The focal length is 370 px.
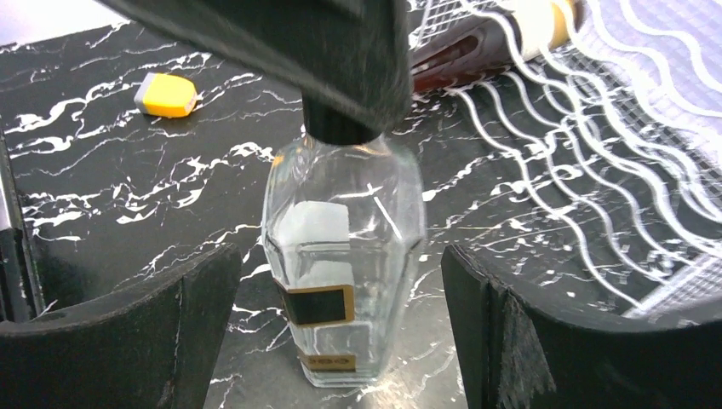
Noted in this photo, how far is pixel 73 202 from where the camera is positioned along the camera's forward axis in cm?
34.4

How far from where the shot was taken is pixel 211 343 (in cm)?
12.1

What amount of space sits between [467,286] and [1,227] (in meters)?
0.411

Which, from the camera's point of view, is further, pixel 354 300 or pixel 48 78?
pixel 48 78

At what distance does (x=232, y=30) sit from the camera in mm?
82

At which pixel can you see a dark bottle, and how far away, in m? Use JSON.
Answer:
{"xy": [477, 47], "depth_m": 0.408}

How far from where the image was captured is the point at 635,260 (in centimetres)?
37.5

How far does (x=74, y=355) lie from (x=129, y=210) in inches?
13.12

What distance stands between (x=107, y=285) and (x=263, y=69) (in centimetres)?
31.5

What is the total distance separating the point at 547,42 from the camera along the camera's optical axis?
0.434m

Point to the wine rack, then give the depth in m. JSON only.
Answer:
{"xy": [596, 128], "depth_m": 0.452}

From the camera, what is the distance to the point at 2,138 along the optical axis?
366 mm

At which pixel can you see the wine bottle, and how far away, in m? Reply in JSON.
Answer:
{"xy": [340, 247], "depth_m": 0.142}

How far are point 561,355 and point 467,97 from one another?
0.428 meters

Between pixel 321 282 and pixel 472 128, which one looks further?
pixel 472 128

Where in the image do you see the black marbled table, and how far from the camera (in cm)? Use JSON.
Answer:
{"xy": [102, 188], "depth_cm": 35.3}

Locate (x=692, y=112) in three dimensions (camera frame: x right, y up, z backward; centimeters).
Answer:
(42.4, 12.3, -46.8)

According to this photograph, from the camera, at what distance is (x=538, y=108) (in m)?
0.458

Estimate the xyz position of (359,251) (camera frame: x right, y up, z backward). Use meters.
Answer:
(-0.001, -0.017, -0.145)

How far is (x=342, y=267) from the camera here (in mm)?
150
